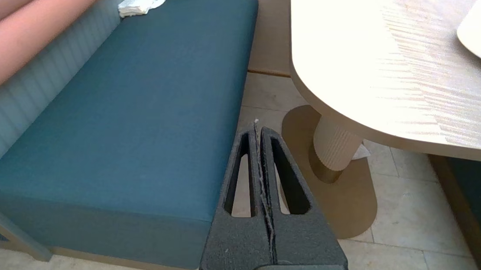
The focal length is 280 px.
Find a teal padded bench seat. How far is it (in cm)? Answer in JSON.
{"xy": [134, 105], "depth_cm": 78.1}
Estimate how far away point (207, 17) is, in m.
1.151
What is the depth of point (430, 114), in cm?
37.2
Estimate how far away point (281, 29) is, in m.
1.547
